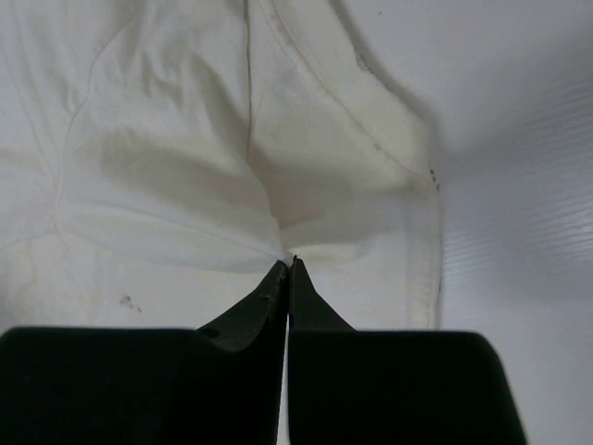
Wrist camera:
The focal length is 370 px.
What's the camera depth reading for the cream shirt near (x=214, y=158), in meters? Tell me briefly.
I'd estimate 0.206 m.

I need to know if point (x=398, y=242) is closer than 0.3 m to the camera.
yes

how about point (x=121, y=117), is it farther than 0.5 m from the camera
no

What's the straight distance from point (x=324, y=106) over to the cream shirt near (x=214, y=158), in meters? Tell me briefly.
Approximately 0.072 m.

